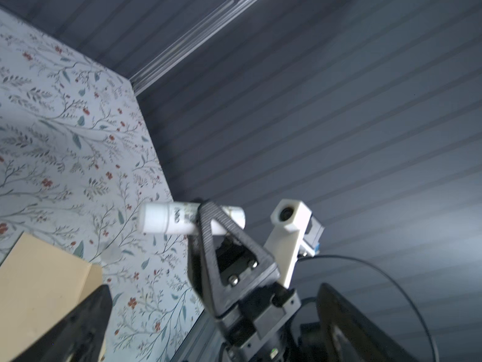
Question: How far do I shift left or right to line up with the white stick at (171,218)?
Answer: 3.1 cm to the left.

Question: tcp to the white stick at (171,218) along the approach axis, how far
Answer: About 7.1 cm.

